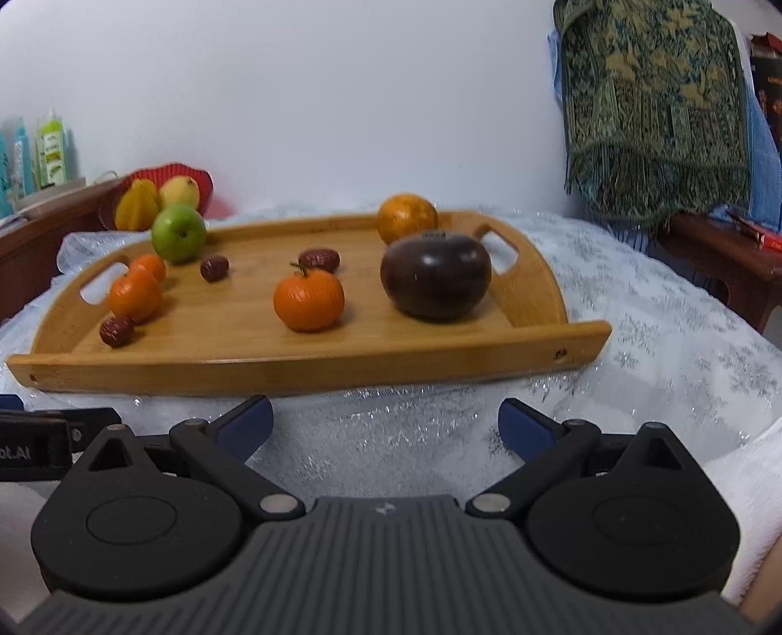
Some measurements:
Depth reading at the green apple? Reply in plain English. 297 millimeters, roughly.
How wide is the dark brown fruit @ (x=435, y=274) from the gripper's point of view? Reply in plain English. 62 millimeters wide.
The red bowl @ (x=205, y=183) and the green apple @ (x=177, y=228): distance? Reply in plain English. Around 326 millimeters.
